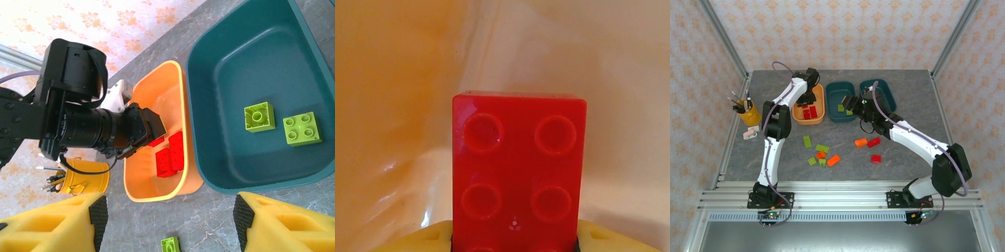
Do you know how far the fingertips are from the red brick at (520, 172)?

That's about 0.034 m.

